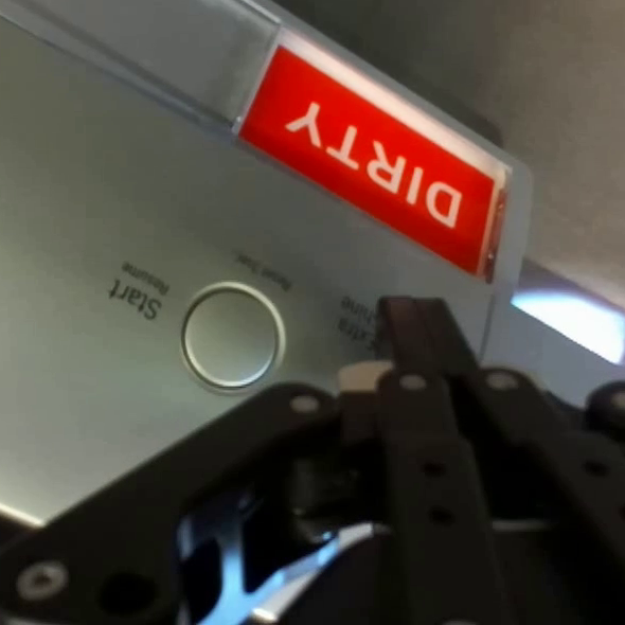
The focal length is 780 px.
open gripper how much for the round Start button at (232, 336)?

0.023 m

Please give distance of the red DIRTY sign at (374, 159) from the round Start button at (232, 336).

0.071 m

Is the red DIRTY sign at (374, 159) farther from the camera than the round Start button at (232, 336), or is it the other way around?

The red DIRTY sign

